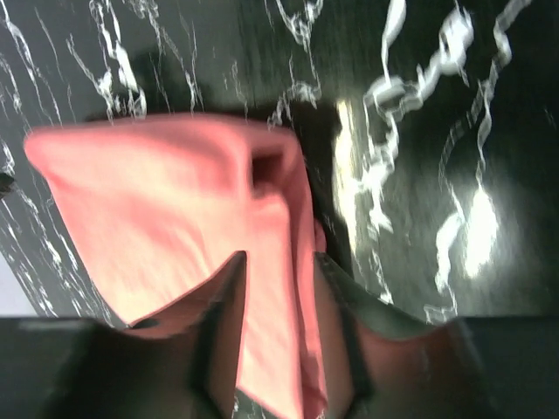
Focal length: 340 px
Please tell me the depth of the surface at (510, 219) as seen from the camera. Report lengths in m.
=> Close to 0.161 m.
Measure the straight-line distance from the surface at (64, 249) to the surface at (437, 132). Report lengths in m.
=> Best guess: 0.495 m.
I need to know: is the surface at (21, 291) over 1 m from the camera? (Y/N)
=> N
